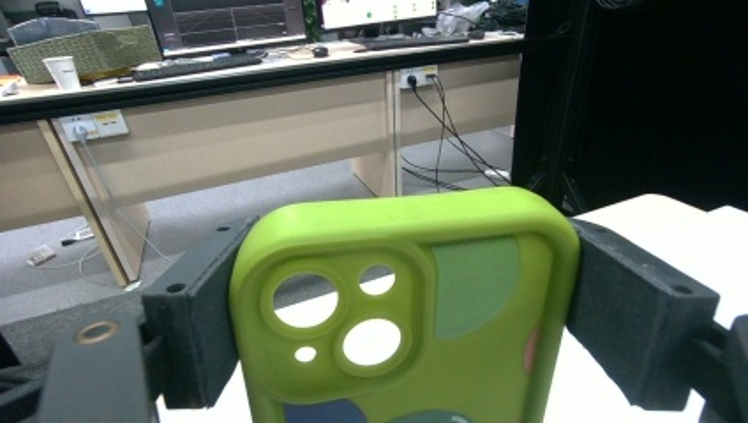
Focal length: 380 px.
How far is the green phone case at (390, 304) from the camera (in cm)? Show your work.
Real size ≈ 7.6 cm
Endpoints: (230, 304), (567, 304)
Apparent size = 567 - 230 = 337 px
Depth = focal length · real size / apparent size = 380 · 7.6 / 337 = 8.6 cm
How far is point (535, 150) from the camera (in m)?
1.443
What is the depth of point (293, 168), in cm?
166.6
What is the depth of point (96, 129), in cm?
126.9
